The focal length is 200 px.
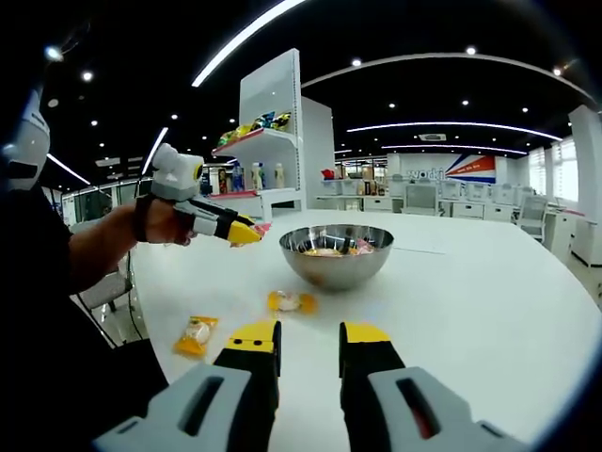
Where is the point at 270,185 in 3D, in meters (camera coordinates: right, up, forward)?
(-0.284, 0.307, 1.399)

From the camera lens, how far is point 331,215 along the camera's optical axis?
3.742ft

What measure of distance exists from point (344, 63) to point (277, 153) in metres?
2.32

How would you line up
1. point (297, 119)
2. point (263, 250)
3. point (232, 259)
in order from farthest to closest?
1. point (297, 119)
2. point (263, 250)
3. point (232, 259)

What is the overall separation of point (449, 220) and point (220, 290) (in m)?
0.99

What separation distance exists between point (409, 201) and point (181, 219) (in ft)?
7.83

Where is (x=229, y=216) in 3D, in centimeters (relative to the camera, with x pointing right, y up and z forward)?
(-13.2, 1.9, 31.1)

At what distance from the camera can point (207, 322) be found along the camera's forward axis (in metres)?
0.22

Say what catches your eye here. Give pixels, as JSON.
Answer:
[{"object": "bowl", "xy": [337, 256]}]

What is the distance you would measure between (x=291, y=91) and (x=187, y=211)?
4.494 feet

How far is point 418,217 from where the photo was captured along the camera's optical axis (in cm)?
94.2

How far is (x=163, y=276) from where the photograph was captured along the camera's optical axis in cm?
39.0

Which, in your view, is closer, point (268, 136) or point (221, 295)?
point (221, 295)

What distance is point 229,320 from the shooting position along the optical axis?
0.834 feet

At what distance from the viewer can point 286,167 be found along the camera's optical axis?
1.34 metres

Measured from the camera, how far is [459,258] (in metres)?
0.39

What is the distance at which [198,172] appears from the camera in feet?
0.82

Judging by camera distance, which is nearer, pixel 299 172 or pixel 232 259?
pixel 232 259
